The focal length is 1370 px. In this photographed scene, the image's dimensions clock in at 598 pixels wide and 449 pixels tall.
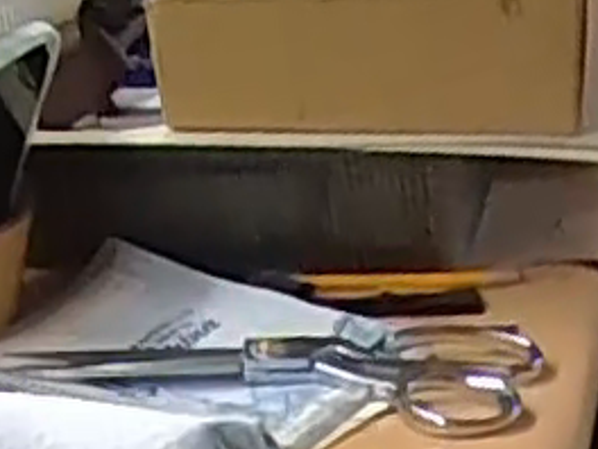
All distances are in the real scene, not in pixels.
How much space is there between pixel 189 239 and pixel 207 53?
0.407 ft

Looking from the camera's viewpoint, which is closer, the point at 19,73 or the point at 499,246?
the point at 19,73

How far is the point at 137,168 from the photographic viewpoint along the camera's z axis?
2.290 feet

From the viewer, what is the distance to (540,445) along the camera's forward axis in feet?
1.90

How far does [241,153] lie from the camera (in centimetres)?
69.2

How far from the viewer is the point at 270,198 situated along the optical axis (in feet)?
2.37

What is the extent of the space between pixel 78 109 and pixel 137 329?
119 millimetres

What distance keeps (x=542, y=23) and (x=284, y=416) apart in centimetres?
22.2

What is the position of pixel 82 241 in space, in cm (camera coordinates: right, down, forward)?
(-11.8, 0.9, 73.9)

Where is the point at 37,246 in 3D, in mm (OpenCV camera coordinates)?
(-143, 12, 740)

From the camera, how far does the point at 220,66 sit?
2.193 ft

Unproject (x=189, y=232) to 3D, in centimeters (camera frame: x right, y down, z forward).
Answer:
(-6.0, 0.4, 74.3)

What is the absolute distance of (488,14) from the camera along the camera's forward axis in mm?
643

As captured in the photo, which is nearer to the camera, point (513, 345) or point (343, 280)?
point (513, 345)

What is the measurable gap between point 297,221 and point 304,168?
4.6cm

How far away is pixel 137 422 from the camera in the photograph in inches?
15.05

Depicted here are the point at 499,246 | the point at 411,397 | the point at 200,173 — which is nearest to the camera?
the point at 411,397

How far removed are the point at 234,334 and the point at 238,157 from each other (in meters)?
0.10

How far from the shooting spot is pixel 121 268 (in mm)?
724

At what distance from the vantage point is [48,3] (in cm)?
72.4

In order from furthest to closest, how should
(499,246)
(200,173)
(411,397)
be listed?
(499,246)
(200,173)
(411,397)

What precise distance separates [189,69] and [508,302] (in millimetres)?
201

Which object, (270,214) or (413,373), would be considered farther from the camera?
(270,214)
